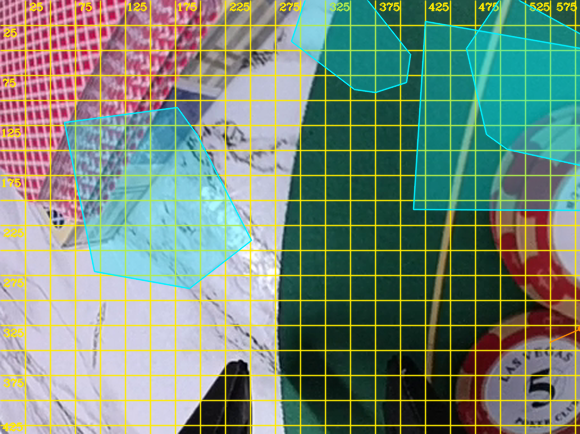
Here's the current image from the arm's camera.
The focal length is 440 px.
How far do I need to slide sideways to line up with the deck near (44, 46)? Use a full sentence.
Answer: The lateral move that lines the hand up with the deck near (44, 46) is 6.4 centimeters left.
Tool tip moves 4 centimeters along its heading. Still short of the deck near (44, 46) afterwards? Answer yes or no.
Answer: no
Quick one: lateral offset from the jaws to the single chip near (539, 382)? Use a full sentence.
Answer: To be in line with the single chip near (539, 382), the fingertips should slide 4.9 centimeters right.
